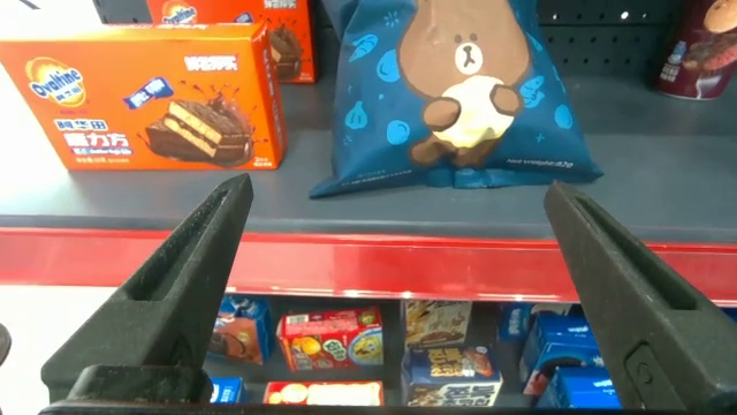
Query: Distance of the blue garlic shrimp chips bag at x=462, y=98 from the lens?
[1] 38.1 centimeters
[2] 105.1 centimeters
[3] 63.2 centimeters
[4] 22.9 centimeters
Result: 4
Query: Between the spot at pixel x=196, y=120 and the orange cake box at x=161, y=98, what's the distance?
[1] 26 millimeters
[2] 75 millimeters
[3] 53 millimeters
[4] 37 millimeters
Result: 1
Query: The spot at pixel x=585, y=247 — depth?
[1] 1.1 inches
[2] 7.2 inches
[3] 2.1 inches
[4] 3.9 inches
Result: 4
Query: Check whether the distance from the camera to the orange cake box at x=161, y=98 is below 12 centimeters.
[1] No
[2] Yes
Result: 1
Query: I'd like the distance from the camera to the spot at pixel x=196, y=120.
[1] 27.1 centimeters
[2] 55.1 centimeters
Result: 1
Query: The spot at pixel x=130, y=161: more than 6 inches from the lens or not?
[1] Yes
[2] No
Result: 1
